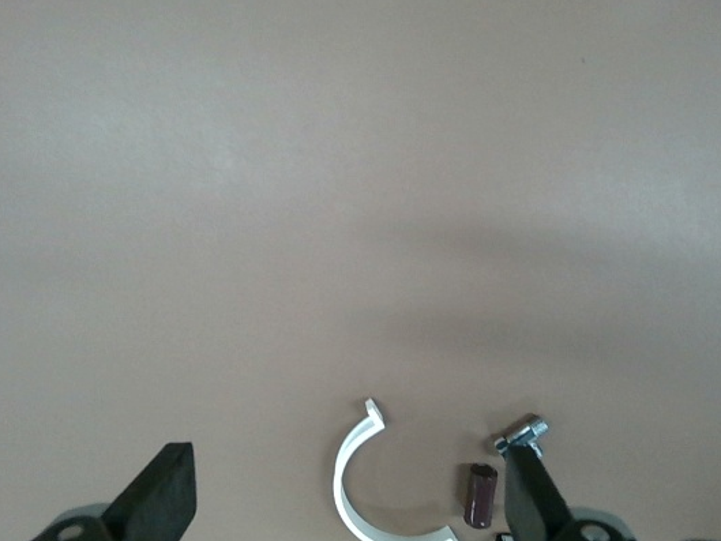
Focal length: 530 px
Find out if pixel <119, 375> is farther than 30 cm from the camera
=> yep
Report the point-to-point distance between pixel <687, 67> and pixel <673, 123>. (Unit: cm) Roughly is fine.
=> roughly 5 cm
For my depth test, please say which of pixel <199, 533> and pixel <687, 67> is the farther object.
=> pixel <199, 533>
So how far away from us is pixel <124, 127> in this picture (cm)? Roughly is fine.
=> roughly 52 cm
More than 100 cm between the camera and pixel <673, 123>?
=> nope
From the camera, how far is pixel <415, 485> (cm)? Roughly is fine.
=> roughly 57 cm
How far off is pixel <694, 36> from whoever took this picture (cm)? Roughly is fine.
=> roughly 50 cm
